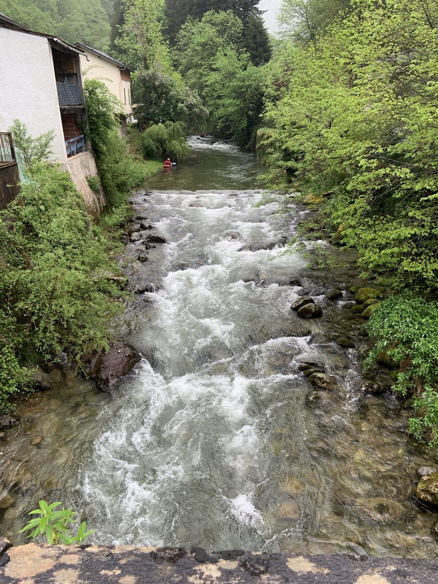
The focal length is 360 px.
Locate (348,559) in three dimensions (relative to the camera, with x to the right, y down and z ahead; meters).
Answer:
(0.75, 1.55, 2.09)

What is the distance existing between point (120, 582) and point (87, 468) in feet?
18.2

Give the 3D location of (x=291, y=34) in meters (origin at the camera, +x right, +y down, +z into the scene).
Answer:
(6.92, -24.56, 34.44)

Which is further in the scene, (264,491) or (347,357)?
(347,357)

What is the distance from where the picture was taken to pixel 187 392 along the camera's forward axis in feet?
28.6

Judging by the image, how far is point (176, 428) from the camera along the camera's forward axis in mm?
7754

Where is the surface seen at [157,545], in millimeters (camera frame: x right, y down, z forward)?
(-976, 4054, 5758)

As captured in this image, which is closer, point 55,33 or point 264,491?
point 264,491

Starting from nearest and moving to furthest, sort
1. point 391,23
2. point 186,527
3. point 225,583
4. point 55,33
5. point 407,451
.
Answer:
point 225,583, point 186,527, point 407,451, point 391,23, point 55,33

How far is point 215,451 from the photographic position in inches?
285

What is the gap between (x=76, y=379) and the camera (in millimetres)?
8859

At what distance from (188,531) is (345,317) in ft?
25.0

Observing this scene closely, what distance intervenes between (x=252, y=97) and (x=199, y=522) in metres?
40.1

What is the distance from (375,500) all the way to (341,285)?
26.2 ft

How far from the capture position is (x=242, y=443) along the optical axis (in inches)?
290

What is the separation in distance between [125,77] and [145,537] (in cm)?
4045

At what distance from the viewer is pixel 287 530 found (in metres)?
5.80

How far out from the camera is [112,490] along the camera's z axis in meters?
6.44

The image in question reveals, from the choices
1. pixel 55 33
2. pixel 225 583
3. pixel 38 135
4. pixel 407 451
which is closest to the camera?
pixel 225 583

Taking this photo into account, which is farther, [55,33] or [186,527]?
[55,33]

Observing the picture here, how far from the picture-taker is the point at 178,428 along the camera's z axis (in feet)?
25.5

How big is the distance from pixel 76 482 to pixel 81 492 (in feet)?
0.81

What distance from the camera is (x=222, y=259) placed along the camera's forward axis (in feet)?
50.9
